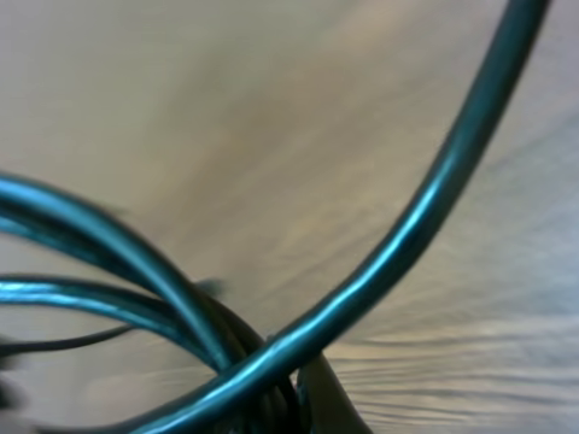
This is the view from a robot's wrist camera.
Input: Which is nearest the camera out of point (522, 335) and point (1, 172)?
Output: Point (522, 335)
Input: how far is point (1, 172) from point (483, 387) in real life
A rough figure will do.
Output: 94 centimetres
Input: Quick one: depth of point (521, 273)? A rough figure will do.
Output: 23 centimetres
